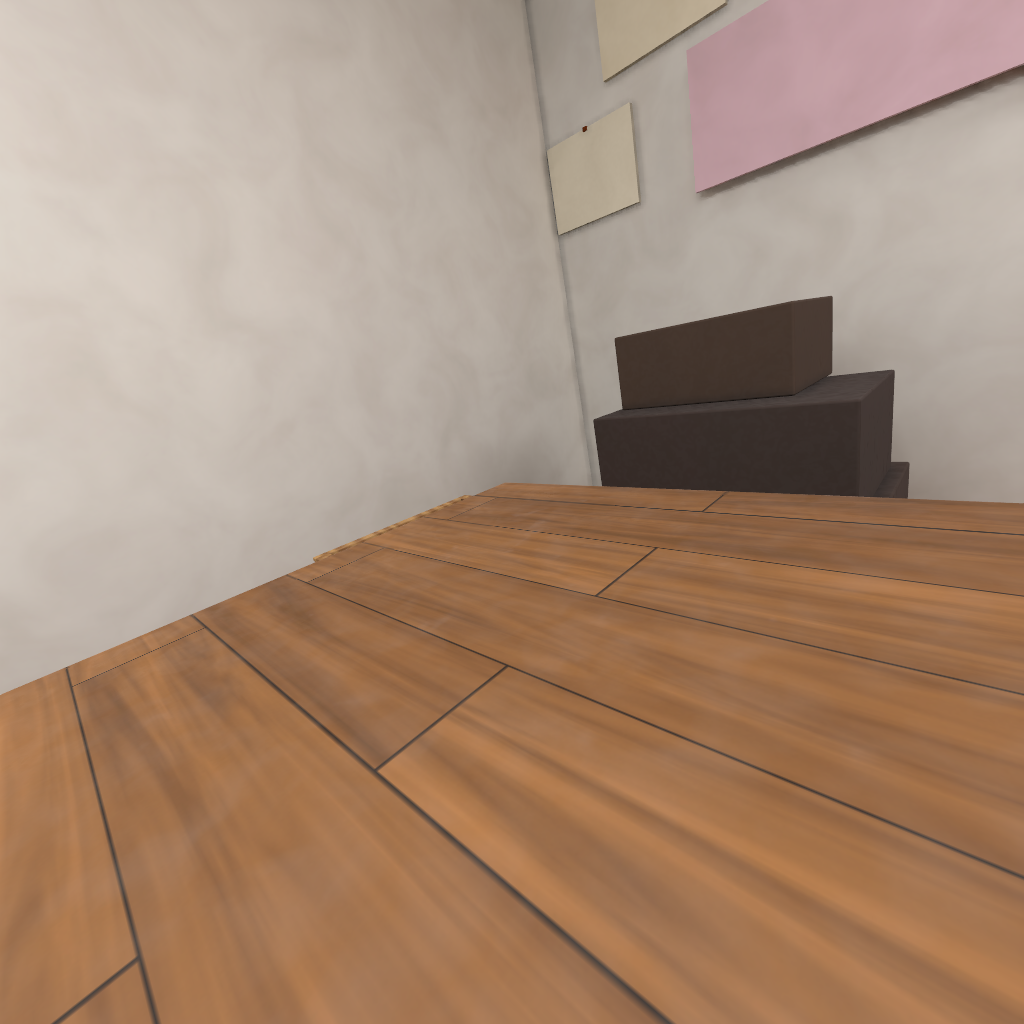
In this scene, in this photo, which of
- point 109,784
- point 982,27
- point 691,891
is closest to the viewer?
point 691,891

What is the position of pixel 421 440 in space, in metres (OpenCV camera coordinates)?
(-0.447, -0.353, 2.385)

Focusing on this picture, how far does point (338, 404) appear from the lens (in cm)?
206.9

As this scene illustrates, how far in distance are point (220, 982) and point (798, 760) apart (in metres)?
0.278

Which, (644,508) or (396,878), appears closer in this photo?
(396,878)

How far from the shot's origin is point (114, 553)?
1.567m

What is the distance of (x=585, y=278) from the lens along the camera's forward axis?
2966 millimetres

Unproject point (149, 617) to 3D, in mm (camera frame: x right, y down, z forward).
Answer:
(-1235, 359, 1646)

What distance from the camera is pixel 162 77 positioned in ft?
5.147

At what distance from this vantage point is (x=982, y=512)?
0.469 meters

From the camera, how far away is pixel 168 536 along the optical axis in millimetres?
1669

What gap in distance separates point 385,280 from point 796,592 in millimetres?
2256

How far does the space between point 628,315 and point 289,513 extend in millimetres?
2169

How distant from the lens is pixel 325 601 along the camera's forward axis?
557 millimetres

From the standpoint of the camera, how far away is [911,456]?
7.142ft

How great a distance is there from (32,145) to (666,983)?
221.6cm

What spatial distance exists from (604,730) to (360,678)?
0.674ft

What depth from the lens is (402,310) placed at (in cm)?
225.8

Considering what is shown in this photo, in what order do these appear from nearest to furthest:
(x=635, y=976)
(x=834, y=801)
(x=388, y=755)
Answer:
(x=635, y=976) → (x=834, y=801) → (x=388, y=755)

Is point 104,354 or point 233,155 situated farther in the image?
point 233,155

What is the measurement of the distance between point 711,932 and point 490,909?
8.8 centimetres

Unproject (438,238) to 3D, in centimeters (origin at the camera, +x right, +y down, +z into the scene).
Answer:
(-36.1, -134.3, 237.3)
